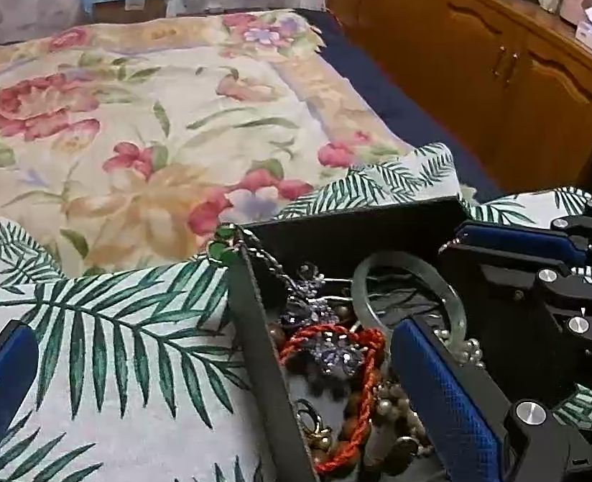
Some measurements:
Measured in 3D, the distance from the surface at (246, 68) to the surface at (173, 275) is 89.5 centimetres.
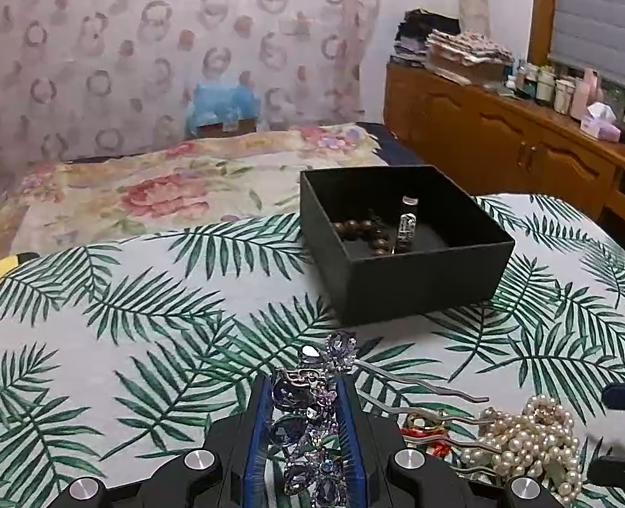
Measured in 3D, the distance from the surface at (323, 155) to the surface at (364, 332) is 111.4 centimetres.
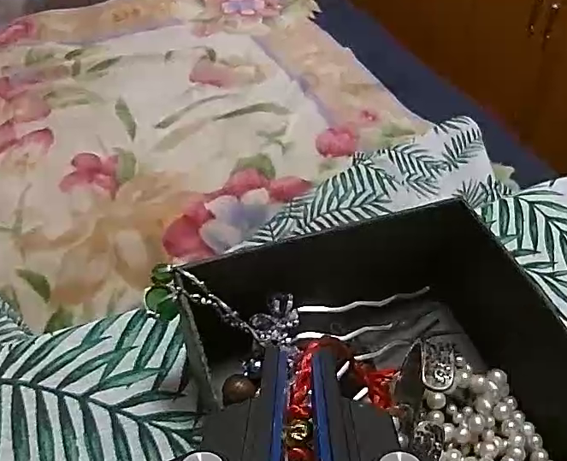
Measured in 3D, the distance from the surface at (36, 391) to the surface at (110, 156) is 60.3 centimetres.
